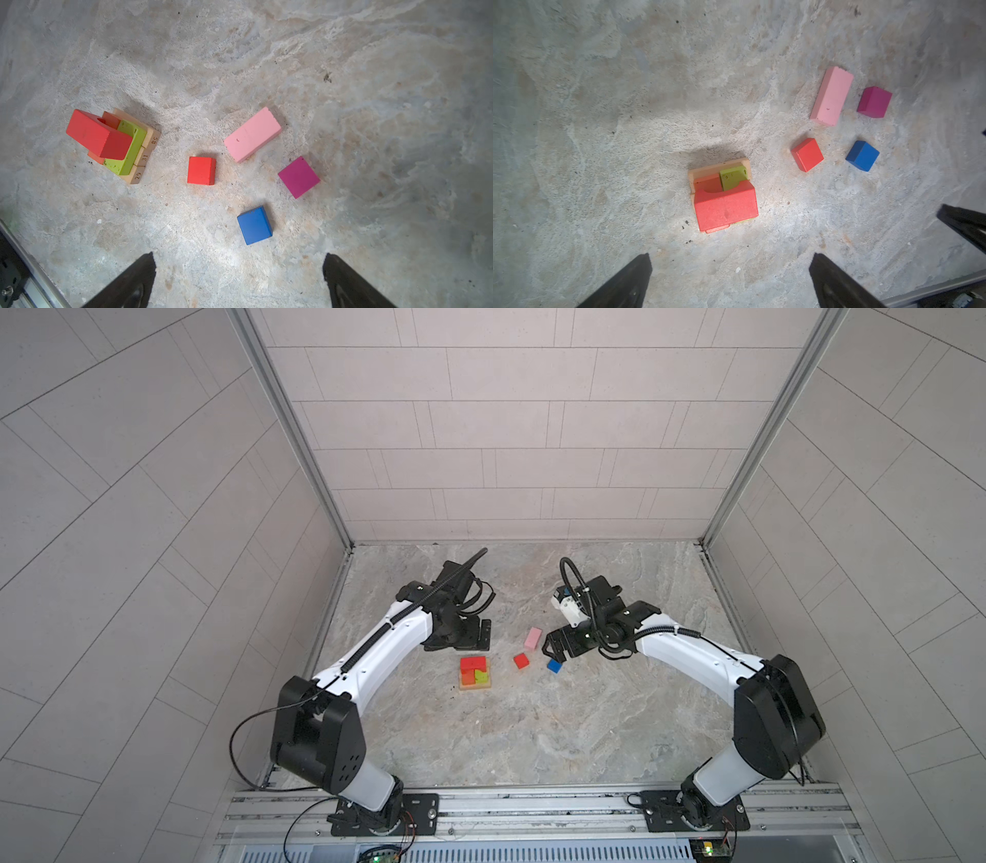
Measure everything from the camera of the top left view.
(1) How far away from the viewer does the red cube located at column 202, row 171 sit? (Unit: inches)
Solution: 7.9 inches
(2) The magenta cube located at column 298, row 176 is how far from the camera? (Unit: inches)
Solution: 6.8 inches
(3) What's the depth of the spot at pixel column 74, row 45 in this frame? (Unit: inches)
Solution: 11.1 inches
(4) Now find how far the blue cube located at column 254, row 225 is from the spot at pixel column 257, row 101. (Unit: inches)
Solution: 5.1 inches
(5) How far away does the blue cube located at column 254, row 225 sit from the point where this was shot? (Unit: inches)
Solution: 7.1 inches
